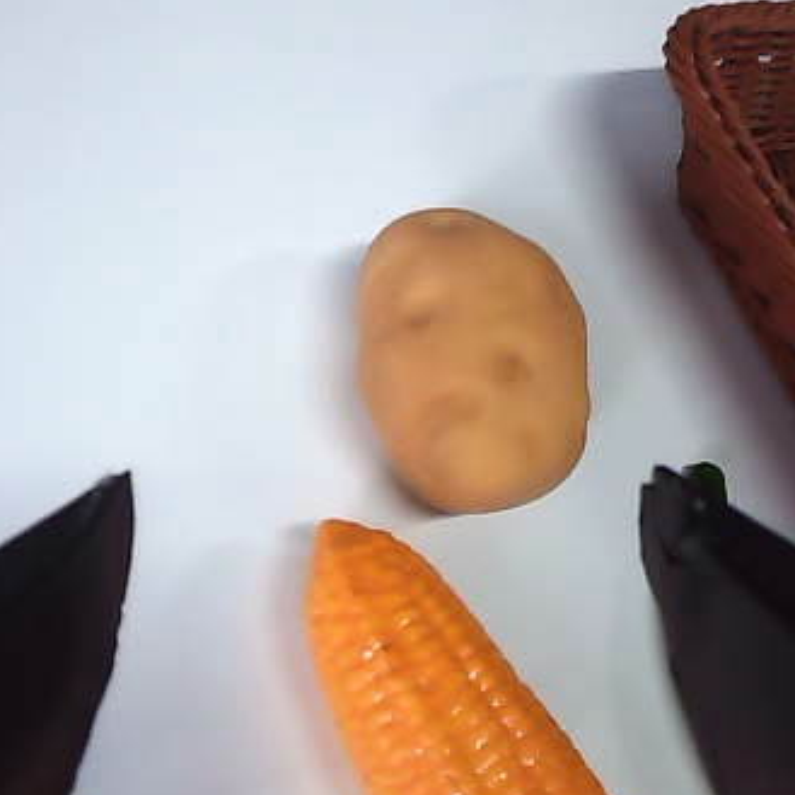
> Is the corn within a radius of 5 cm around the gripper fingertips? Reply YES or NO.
NO
